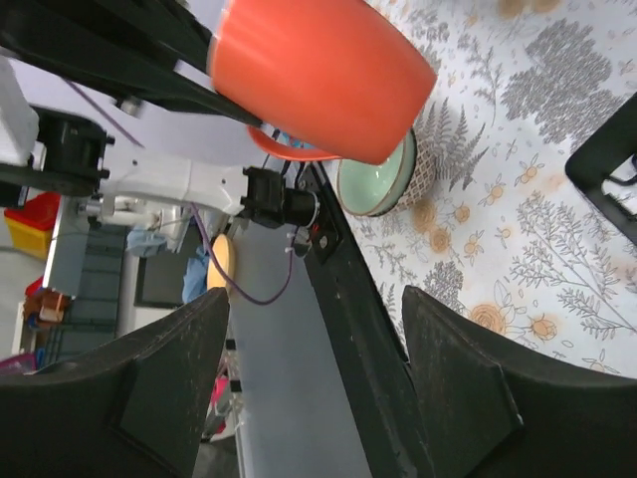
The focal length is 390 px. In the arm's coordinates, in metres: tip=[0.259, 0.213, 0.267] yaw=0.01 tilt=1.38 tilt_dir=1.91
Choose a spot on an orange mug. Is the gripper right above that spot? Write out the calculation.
Orange mug: at (321, 69)
Where the gripper would land: (622, 328)
Gap right in the picture ≈ -0.002 m
Gap up in the picture ≈ 0.108 m
Picture right, in the arm's axes = (cos(yaw), sin(yaw)) = (cos(0.01), sin(0.01)) = (1.000, 0.010)
Picture up, in the arm's axes = (-sin(yaw), cos(yaw)) = (-0.010, 1.000)
Move = gap right * picture right + gap up * picture up = -0.002 * (1.000, 0.010) + 0.108 * (-0.010, 1.000) = (-0.003, 0.108) m
Target = tip + move = (0.259, 0.213) + (-0.003, 0.108) = (0.256, 0.321) m
Length of the move = sqrt((-0.003)^2 + 0.108^2) = 0.108 m
Lined up (within 0.02 m)? 0.108 >= 0.02, so no
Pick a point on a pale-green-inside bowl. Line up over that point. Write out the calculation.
Pale-green-inside bowl: at (368, 189)
Where the gripper would land: (622, 328)
Gap right in the picture ≈ -0.208 m
Gap up in the picture ≈ 0.178 m
Picture right, in the arm's axes = (cos(yaw), sin(yaw)) = (cos(0.01), sin(0.01)) = (1.000, 0.010)
Picture up, in the arm's axes = (-sin(yaw), cos(yaw)) = (-0.010, 1.000)
Move = gap right * picture right + gap up * picture up = -0.208 * (1.000, 0.010) + 0.178 * (-0.010, 1.000) = (-0.210, 0.176) m
Target = tip + move = (0.259, 0.213) + (-0.210, 0.176) = (0.049, 0.389) m
Length of the move = sqrt((-0.210)^2 + 0.176^2) = 0.274 m
Lined up before moving (within 0.02 m)? 0.274 >= 0.02, so no
